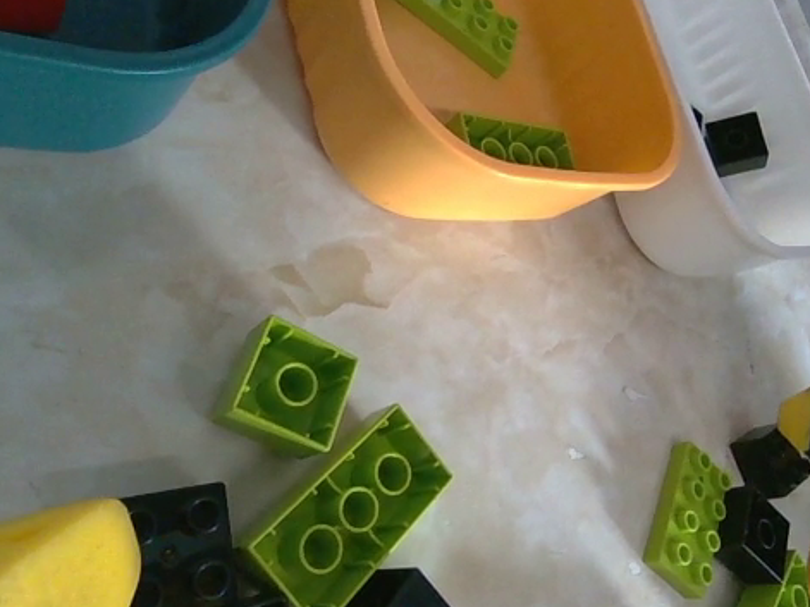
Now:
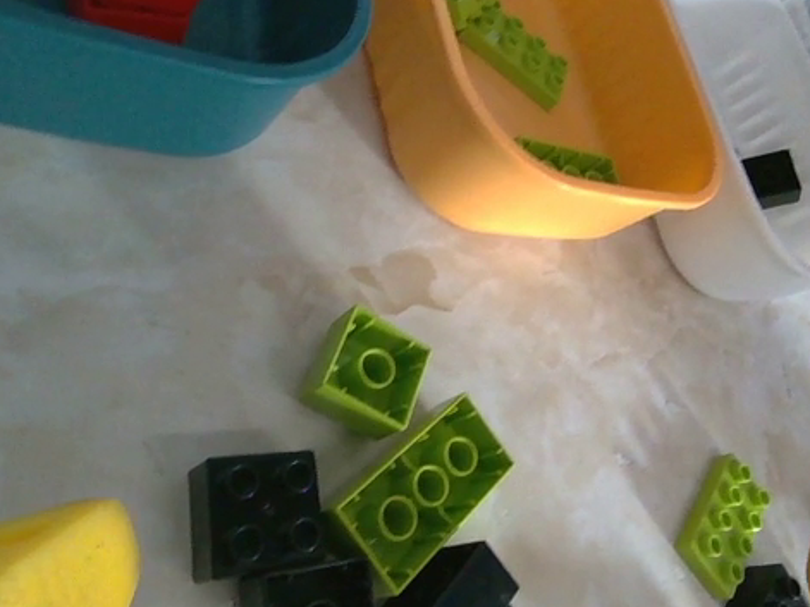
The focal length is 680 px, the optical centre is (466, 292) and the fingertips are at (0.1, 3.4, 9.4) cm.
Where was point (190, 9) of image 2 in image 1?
out of view
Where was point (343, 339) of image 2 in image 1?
[256, 356]
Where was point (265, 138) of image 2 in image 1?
[170, 124]
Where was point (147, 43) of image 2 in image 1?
[8, 39]
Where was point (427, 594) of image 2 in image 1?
out of view
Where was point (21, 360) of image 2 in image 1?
out of view
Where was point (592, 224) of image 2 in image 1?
[540, 207]
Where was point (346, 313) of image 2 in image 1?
[261, 324]
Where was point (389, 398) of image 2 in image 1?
[312, 414]
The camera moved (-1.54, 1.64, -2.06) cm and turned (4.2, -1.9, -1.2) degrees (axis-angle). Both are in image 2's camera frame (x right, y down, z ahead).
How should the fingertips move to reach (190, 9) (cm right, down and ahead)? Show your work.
In image 1: out of view, so can't triangulate
Depth ≈ 21.8 cm
Right of the camera ≈ -9.0 cm
Down from the camera ≈ -9.2 cm
Offset = (right, down, depth) - fingertips = (-9.0, -9.2, 21.8) - (0.1, 3.4, 9.4) = (-9.1, -12.6, 12.4) cm
Is that point where the fingertips would close? no
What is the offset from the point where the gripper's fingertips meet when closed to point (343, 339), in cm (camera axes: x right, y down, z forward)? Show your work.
In image 1: (256, 356)
Lens distortion: small
Corrected for the turn = (256, 356) rotated by (-4.2, 1.9, 1.2) degrees = (277, 402)
Shift in x = 277 - 343 = -66 px
Pixels from centre = 277 - 466 = -189 px
Depth = (focal length × move right - pixels from centre × move ahead) / shift = (680 × (-1.54) - (-189) × (-2.06)) / (-66) = (-1047.2 - 389.34) / (-66) = -1436.54 / (-66) = 21.8 cm
Right of the camera = (x - centre x) × depth / focal length = (343 - 466) × 21.8 / 680 = -3.9 cm
Down from the camera = (y - centre y) × depth / focal length = (339 - 292) × 21.8 / 680 = 1.5 cm
Offset = (right, down, depth) - fingertips = (-3.9, 1.5, 21.8) - (0.1, 3.4, 9.4) = (-4.0, -1.9, 12.4) cm
Is that point where the fingertips would close? no
